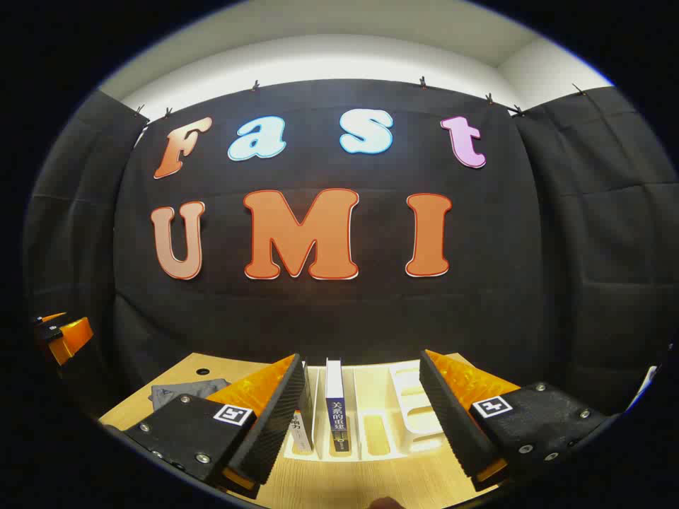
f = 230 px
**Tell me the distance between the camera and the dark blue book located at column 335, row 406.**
approximately 29.5 cm

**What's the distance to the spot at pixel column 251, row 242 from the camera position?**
approximately 76.9 cm

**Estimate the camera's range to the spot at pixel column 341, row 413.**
approximately 29.5 cm

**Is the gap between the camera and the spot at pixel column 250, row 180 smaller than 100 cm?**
yes

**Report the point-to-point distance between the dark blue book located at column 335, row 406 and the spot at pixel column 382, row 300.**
approximately 56.5 cm

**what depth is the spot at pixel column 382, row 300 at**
approximately 82.5 cm

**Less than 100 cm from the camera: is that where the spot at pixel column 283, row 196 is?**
yes

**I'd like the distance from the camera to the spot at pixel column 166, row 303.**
approximately 75.1 cm

